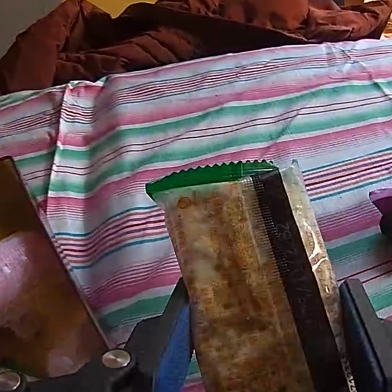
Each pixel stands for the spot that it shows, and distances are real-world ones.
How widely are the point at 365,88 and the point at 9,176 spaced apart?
370 millimetres

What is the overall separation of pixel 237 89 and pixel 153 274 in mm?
228

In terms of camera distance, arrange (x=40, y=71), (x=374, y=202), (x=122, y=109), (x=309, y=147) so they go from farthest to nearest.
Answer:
1. (x=40, y=71)
2. (x=122, y=109)
3. (x=309, y=147)
4. (x=374, y=202)

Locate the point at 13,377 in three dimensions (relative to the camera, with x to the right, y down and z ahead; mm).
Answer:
(-44, 41, 73)

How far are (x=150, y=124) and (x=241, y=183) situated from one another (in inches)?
10.39

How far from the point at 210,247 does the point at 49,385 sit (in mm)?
60

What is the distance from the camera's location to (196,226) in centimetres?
11.4

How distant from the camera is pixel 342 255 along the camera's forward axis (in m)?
0.247

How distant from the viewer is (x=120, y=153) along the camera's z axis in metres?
0.339

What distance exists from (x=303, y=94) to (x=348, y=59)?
0.346 ft

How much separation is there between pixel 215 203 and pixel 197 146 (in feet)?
0.743

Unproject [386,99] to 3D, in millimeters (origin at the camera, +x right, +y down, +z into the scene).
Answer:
(204, -105, 361)

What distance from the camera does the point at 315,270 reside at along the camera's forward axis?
4.22 inches

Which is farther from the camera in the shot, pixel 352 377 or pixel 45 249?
pixel 45 249

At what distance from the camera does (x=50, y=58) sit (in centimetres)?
52.5

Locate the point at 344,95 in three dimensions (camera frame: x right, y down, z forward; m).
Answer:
(0.155, -0.107, 0.368)

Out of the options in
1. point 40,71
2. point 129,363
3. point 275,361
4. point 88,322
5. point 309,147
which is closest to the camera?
point 129,363

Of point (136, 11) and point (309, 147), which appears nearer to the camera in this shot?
point (309, 147)

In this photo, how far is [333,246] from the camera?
0.831ft

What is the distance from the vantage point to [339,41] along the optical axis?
0.475 metres

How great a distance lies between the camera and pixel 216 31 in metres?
0.507

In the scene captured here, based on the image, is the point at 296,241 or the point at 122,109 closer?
the point at 296,241

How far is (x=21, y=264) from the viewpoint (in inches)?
8.53
